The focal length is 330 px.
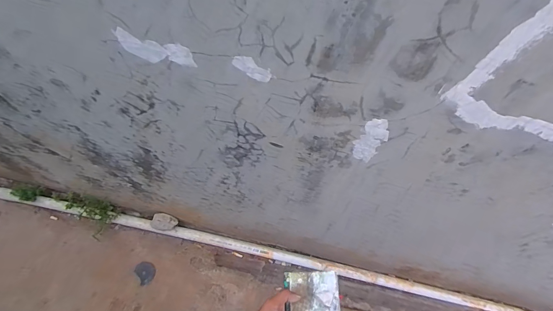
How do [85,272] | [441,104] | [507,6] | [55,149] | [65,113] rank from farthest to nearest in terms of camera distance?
[85,272], [55,149], [65,113], [441,104], [507,6]

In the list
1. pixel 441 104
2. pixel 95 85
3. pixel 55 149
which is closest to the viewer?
pixel 441 104

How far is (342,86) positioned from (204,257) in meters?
1.150

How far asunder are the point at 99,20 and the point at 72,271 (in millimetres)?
1306

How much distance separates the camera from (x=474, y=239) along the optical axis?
2.950 ft

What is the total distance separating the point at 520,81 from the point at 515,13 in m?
0.108

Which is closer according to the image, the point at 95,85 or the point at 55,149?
the point at 95,85

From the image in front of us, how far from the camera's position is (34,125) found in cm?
92.1

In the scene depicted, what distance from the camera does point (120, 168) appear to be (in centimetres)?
105.8

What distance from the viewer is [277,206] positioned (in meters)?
1.013

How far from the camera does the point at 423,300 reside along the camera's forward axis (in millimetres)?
1372

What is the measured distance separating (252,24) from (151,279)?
1317mm

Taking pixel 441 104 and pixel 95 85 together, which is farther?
pixel 95 85

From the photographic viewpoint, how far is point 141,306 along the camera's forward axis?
1.384 metres

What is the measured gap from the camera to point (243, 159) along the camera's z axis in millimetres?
804

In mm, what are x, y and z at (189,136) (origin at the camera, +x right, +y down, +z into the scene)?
(-205, -44, 768)

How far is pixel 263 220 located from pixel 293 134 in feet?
1.938

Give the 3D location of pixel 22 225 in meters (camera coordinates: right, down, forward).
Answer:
(-1.150, 0.318, 1.457)

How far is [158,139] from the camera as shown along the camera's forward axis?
0.816 m

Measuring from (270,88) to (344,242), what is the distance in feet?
2.586

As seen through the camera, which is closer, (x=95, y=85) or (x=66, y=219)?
(x=95, y=85)

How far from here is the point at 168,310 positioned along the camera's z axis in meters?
1.379

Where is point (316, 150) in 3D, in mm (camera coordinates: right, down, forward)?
(83, -10, 698)
